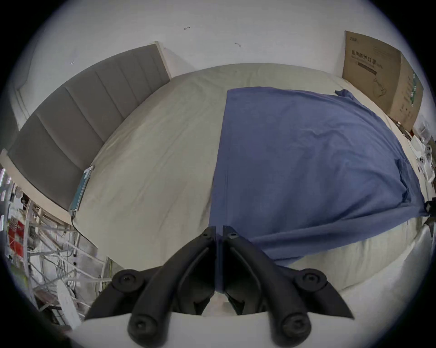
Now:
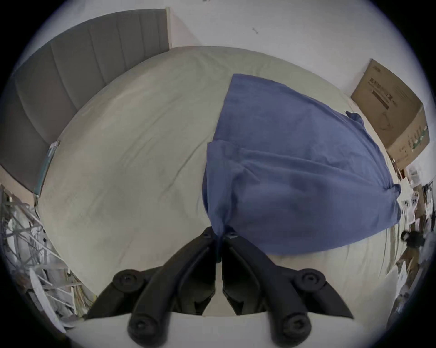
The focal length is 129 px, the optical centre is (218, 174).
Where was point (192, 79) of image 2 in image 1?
[196, 103]
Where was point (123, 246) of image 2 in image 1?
[163, 224]
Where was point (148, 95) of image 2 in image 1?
[165, 122]
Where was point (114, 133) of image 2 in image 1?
[146, 153]
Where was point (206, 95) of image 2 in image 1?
[210, 113]
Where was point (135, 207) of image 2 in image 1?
[172, 195]
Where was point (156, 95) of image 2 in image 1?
[172, 120]
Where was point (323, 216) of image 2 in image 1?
[320, 177]
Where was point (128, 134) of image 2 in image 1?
[158, 151]
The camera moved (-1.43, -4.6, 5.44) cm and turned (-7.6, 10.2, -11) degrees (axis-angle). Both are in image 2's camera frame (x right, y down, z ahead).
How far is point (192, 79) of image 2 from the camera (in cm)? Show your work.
In image 1: (196, 103)
Lens distortion: too large to triangulate
Depth ≈ 26.1 cm
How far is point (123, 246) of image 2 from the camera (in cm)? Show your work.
In image 1: (163, 224)
Lens distortion: too large to triangulate
Depth ≈ 9.9 cm
